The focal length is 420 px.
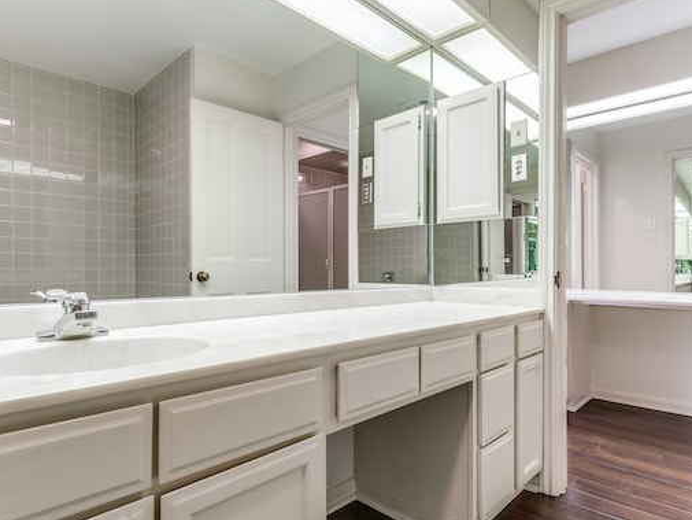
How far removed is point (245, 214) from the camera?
150cm

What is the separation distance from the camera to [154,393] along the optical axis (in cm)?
66

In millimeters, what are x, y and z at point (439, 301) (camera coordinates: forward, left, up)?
(2153, -468, -209)

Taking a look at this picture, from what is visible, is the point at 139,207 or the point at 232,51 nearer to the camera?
the point at 139,207

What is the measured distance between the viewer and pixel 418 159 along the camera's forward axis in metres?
2.25

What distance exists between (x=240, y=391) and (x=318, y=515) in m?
0.37

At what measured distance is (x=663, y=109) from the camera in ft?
10.6

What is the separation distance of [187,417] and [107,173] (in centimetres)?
80

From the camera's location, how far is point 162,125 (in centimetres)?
127

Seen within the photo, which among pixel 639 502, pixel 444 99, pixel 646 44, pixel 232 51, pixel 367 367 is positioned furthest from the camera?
pixel 646 44

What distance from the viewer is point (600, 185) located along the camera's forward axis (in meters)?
3.92

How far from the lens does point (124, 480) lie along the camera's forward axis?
61 cm

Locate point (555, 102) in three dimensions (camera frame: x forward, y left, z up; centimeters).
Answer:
(182, -88, 66)

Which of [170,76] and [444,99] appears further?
[444,99]

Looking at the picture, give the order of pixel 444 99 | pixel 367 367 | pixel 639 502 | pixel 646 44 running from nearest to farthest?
pixel 367 367 < pixel 639 502 < pixel 444 99 < pixel 646 44

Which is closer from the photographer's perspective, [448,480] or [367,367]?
[367,367]

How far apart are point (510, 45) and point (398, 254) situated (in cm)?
111

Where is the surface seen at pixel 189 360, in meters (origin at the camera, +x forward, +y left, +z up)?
(0.75, 0.28, -0.18)

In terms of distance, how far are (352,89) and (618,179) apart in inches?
120

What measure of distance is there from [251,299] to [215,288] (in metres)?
0.13

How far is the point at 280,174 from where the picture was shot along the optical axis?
1.59 meters

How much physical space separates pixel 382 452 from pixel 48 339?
4.17 ft

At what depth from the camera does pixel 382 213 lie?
2133 mm
